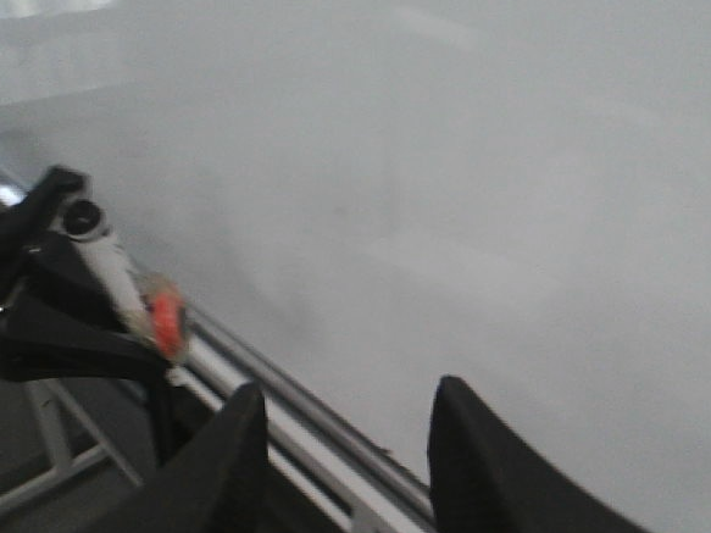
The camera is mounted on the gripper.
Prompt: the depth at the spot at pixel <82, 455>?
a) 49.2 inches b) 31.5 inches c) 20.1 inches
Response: a) 49.2 inches

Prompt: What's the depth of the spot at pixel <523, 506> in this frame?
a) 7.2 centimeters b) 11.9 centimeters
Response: a) 7.2 centimeters

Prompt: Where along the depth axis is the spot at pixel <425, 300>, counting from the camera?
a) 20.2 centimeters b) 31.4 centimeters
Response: b) 31.4 centimeters

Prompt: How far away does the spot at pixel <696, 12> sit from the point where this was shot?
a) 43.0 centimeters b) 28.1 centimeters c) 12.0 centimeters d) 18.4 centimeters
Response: d) 18.4 centimeters

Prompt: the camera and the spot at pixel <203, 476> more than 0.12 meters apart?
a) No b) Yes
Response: a) No

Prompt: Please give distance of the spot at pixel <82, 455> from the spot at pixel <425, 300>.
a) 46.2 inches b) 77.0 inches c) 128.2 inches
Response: a) 46.2 inches

